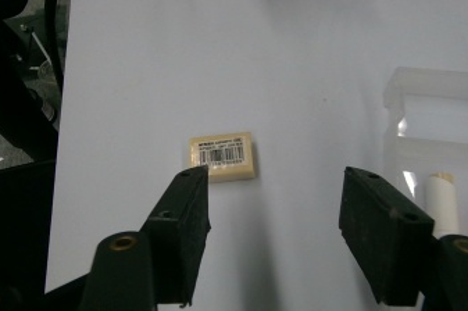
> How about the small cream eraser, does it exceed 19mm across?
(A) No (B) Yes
B
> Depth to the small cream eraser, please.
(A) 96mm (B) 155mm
B
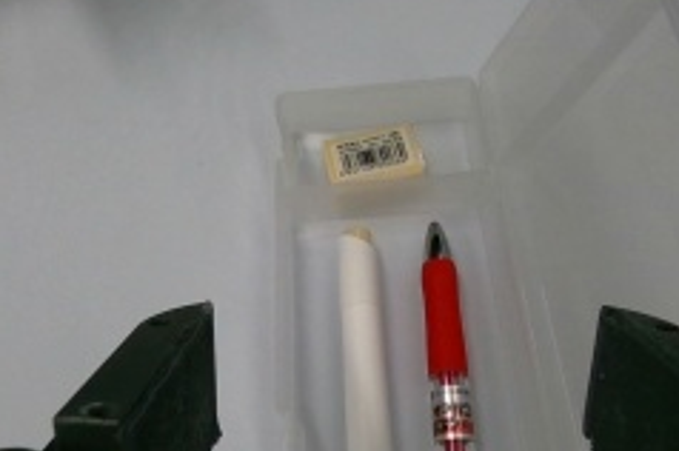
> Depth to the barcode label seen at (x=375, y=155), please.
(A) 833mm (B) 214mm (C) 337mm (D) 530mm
B
